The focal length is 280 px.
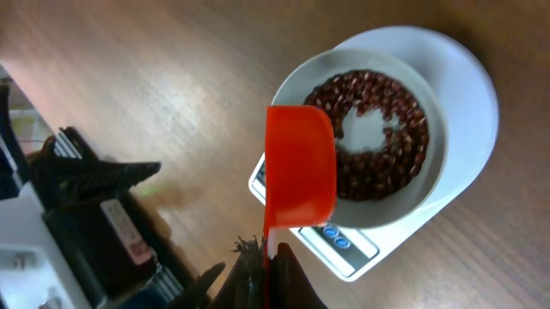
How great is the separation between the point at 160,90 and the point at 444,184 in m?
0.362

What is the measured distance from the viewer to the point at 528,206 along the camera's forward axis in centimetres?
20.7

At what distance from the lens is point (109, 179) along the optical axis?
0.645 ft

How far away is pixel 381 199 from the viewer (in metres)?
0.209

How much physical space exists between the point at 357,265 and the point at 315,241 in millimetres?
46

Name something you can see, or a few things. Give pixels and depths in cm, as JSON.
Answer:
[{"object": "red scoop", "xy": [299, 163], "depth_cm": 11.0}, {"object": "white bowl", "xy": [368, 130], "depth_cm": 21.5}]

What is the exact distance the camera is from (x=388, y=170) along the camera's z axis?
8.12 inches

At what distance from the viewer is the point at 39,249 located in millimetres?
97

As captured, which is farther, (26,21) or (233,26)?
(26,21)

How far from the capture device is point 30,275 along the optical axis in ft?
0.327

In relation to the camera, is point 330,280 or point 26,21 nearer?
point 330,280

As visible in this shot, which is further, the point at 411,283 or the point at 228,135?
the point at 228,135

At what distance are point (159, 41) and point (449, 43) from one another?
1.127 feet

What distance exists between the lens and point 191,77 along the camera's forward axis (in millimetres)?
360

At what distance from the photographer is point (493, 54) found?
201 mm

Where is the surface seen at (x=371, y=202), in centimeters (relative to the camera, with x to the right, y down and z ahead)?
(7.5, 3.7, 21.1)

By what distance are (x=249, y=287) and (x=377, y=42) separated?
20.1 cm

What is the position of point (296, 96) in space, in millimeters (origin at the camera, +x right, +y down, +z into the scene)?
(18, -44, 212)
